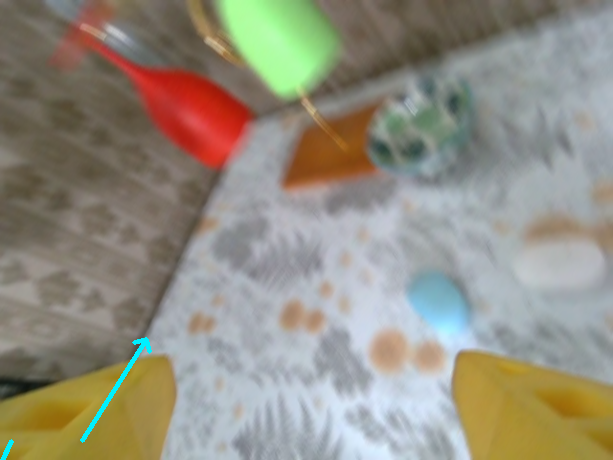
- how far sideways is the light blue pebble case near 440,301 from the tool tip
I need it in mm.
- right by 112mm
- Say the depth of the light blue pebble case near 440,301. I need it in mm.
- approx. 319mm
